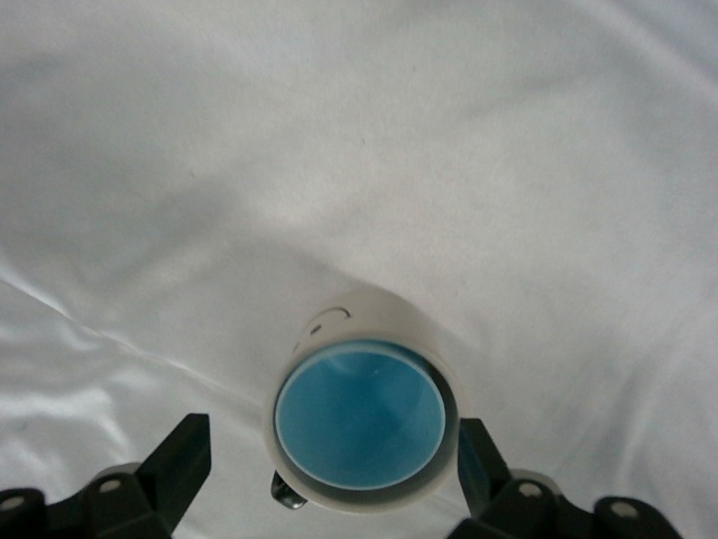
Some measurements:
(1) Compared with the cup, is the cloth @ [220, 165] on the right or the left in the picture? Answer in JSON.
Solution: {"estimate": "left"}
(2) In terms of width, is the cup smaller than 5 centimetres? Answer in JSON.
Solution: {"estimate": false}
(3) Up or down in the image: which way must the cup move to reach the cloth @ [220, 165]? Answer in JSON.
Solution: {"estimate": "up"}
